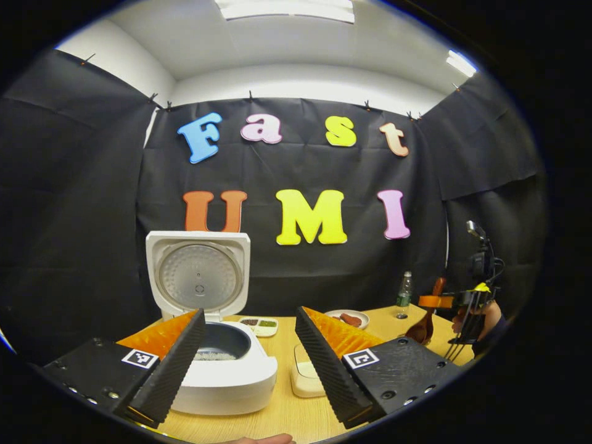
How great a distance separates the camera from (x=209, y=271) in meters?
0.379

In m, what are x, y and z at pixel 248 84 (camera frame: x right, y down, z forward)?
(-0.270, -1.121, 1.054)

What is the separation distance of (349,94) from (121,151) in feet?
4.797

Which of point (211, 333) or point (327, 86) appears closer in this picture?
point (211, 333)

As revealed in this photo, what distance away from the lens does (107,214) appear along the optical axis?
1.770 feet

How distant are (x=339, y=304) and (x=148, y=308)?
0.933 metres

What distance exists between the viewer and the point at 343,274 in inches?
34.37

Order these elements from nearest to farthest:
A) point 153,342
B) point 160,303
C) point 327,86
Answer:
point 153,342 < point 160,303 < point 327,86

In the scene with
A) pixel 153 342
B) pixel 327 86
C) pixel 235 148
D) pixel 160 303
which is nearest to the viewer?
pixel 153 342

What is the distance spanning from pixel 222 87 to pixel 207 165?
822 millimetres

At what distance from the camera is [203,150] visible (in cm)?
84.6

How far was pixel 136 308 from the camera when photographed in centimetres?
59.9

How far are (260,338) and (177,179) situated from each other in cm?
86.3

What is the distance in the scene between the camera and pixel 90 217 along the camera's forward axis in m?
0.451

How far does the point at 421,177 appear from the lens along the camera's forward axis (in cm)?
97.0

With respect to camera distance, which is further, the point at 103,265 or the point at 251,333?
the point at 103,265

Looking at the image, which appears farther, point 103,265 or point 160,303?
point 103,265

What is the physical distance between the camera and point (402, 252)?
3.011ft

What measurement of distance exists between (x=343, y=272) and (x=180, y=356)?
87.6 centimetres

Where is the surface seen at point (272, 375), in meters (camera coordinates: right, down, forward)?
(-0.017, 0.229, 0.183)

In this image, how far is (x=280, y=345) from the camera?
47.9 cm

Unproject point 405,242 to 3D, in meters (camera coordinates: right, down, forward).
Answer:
(0.592, 0.114, 0.932)

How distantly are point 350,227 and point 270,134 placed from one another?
651mm
